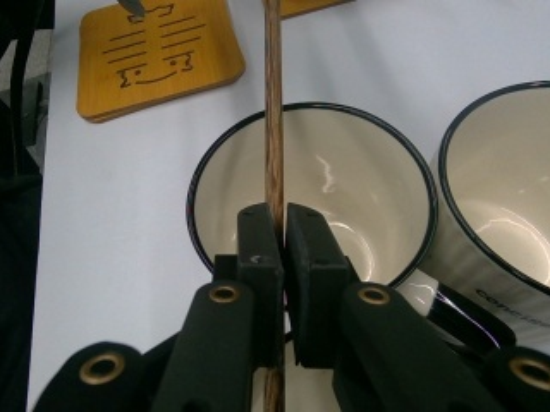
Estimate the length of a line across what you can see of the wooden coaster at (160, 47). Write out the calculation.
Physical span ≈ 14.0 cm
Opposite edges: (78, 72), (231, 25)
Span in the image = √((231 − 78)² + (72 − 25)²) = 160 px
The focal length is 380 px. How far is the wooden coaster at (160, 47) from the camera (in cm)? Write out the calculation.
Depth = focal length × physical span / span in the image = 380 × 14.0 / 160 = 33.2 cm
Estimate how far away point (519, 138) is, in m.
0.156
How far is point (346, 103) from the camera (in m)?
0.272
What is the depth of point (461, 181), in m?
0.184
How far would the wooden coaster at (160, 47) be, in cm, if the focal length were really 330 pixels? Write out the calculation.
Depth = focal length × physical span / span in the image = 330 × 14.0 / 160 = 28.9 cm
